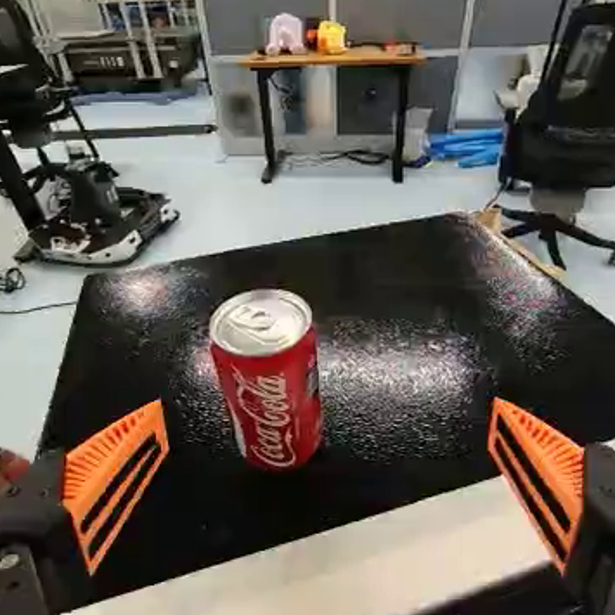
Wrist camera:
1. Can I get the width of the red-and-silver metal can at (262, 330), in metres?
0.052 metres
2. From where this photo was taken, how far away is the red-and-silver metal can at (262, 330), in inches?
8.4 inches
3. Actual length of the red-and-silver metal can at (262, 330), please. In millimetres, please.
110 millimetres
